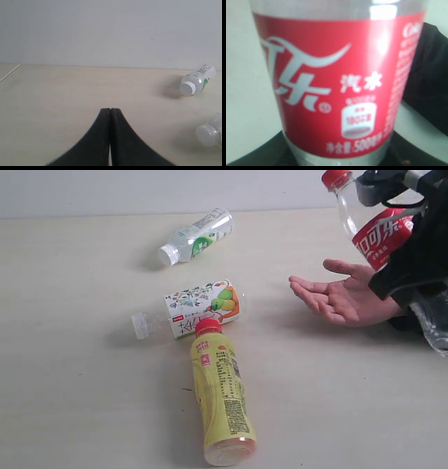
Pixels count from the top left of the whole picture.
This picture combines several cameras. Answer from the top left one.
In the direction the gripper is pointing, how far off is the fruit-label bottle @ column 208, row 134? 16.6 cm
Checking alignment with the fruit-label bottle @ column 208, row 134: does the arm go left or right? right
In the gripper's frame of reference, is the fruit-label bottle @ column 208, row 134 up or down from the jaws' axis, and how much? 14.8 cm down
